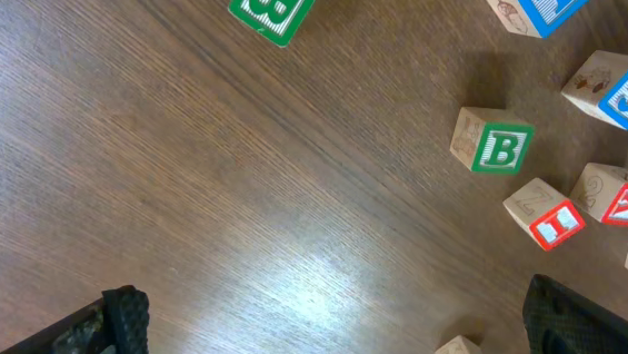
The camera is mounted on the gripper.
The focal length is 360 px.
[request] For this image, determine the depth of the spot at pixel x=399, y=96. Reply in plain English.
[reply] The estimated depth of the spot at pixel x=399, y=96 from the camera is 21.1 cm.
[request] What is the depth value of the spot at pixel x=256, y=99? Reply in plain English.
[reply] In camera coordinates, the spot at pixel x=256, y=99 has a depth of 20.7 cm.
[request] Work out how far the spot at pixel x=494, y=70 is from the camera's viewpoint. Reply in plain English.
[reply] The spot at pixel x=494, y=70 lies at roughly 20.8 cm from the camera.
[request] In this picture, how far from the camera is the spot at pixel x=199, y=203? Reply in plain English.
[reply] Judging by eye, the spot at pixel x=199, y=203 is 23.5 cm from the camera.
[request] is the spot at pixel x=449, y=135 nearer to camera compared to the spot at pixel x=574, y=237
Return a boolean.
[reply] True
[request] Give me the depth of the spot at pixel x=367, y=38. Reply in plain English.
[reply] The distance between the lens and the spot at pixel x=367, y=38 is 19.6 cm.
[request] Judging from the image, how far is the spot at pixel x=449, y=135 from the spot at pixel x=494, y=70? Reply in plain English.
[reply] The distance from the spot at pixel x=449, y=135 to the spot at pixel x=494, y=70 is 4.5 cm.
